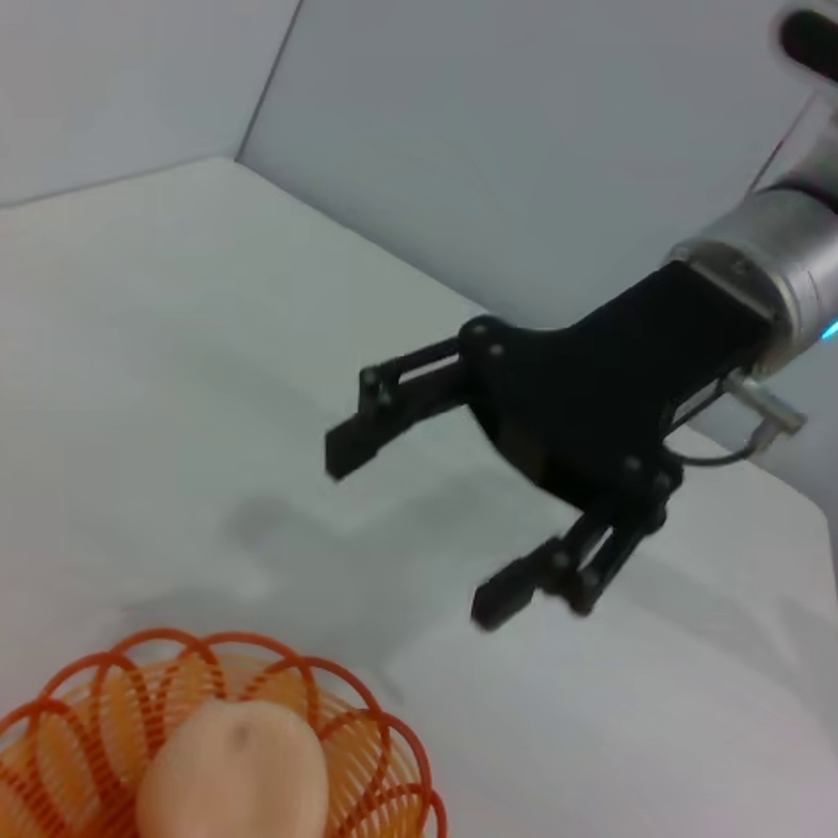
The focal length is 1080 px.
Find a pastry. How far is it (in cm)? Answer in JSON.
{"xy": [232, 775], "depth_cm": 32.5}
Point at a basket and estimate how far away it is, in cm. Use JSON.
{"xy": [29, 748], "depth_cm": 32.2}
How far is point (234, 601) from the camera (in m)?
0.465
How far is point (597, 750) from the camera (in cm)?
49.1
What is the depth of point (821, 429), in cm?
84.7
